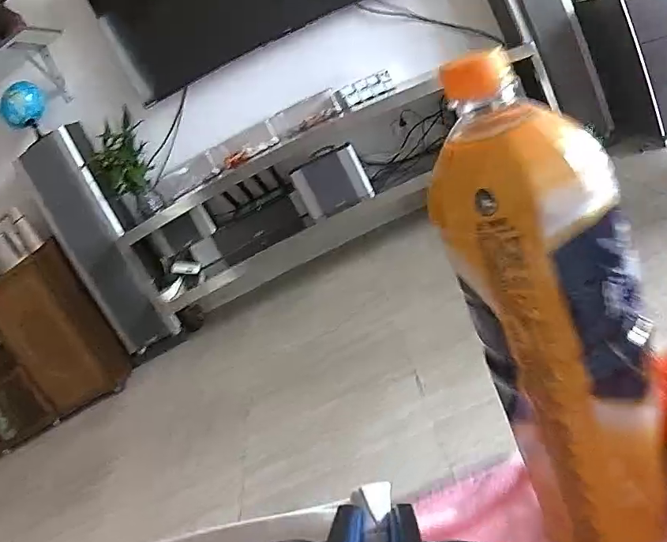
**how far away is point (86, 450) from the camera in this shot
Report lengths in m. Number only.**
1.79

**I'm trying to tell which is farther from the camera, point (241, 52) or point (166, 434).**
point (241, 52)

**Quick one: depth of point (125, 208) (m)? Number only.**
2.12

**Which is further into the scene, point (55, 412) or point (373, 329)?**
point (55, 412)

